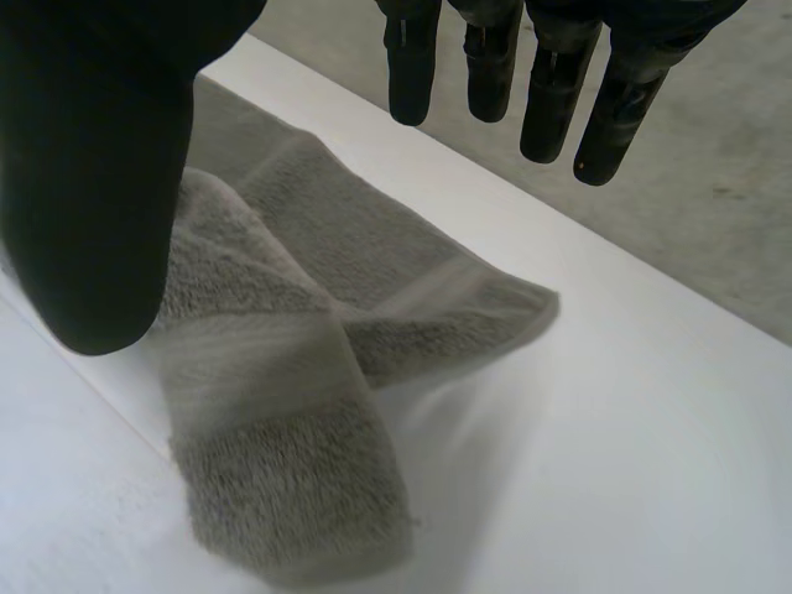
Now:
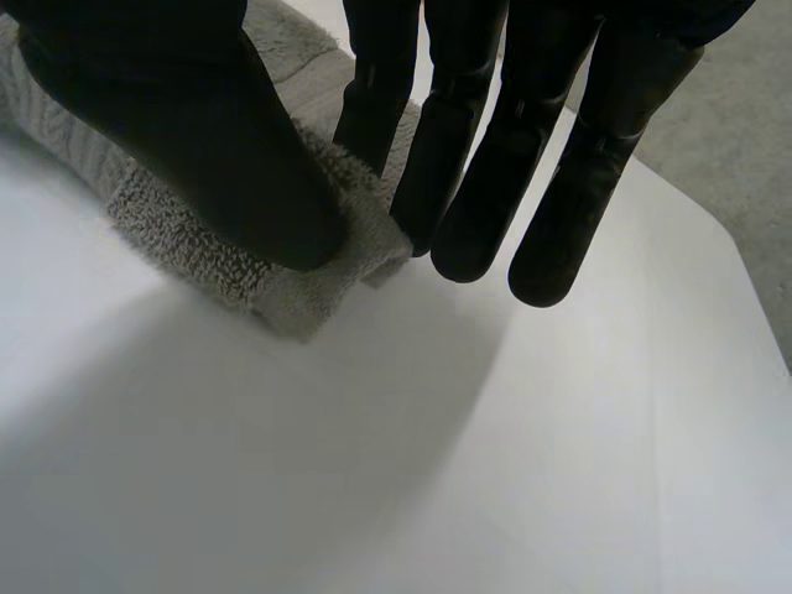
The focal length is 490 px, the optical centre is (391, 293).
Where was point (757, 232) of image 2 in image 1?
out of view
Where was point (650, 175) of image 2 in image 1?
[766, 345]
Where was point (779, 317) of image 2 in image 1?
out of view
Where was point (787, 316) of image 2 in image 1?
out of view
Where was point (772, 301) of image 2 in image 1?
out of view
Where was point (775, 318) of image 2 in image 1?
out of view
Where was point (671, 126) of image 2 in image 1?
[784, 293]
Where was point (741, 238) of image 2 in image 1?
out of view
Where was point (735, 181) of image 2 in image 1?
out of view
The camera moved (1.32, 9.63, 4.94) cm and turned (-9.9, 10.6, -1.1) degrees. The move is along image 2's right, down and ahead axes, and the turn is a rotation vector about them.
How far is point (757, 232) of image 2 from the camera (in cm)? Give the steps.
Same point in image 1: out of view, so can't triangulate
Depth ≈ 55.3 cm
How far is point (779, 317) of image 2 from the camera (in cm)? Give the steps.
Same point in image 1: out of view, so can't triangulate
Depth ≈ 58.8 cm
